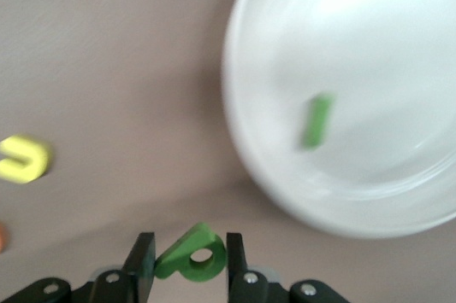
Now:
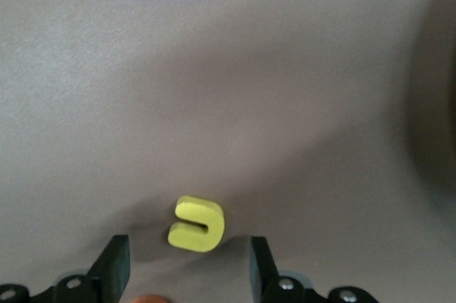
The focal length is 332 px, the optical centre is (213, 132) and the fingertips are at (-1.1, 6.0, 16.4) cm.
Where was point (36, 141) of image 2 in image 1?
out of view
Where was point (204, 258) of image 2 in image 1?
[30, 187]
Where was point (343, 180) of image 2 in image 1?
[147, 134]
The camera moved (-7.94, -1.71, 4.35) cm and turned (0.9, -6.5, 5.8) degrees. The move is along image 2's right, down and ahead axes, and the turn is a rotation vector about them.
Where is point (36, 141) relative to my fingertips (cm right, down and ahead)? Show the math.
Same point in image 1: out of view, so can't triangulate
Depth by eye ≈ 15.1 cm
Right of the camera = (x − centre x) × depth / focal length = (36 − 213) × 15.1 / 332 = -8.1 cm
Down from the camera = (y − centre y) × depth / focal length = (141 − 132) × 15.1 / 332 = 0.4 cm
From the fingertips = (right, down, depth) − fingertips = (-8.1, 0.4, 15.1) − (-1.1, 6.0, 16.4) = (-7.0, -5.6, -1.3) cm
Between the fingers? no
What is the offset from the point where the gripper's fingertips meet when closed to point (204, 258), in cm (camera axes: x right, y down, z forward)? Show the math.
Same point in image 1: (30, 187)
Lens distortion: small
Without the rotation = (30, 187) rotated by (-0.9, 6.5, -5.8) degrees = (82, 205)
Shift in x = 82 − 204 = -122 px
Pixels from centre = 82 − 213 = -131 px
Depth = (focal length × move right − pixels from centre × move ahead) / shift = (332 × (-7.94) − (-131) × 4.35) / (-122) = (-2636.08 − (-569.85)) / (-122) = -2066.23 / (-122) = 16.9 cm
Right of the camera = (x − centre x) × depth / focal length = (204 − 213) × 16.9 / 332 = -0.5 cm
Down from the camera = (y − centre y) × depth / focal length = (258 − 132) × 16.9 / 332 = 6.4 cm
From the fingertips = (right, down, depth) − fingertips = (-0.5, 6.4, 16.9) − (-1.1, 6.0, 16.4) = (0.6, 0.4, 0.5) cm
Between the fingers? maybe
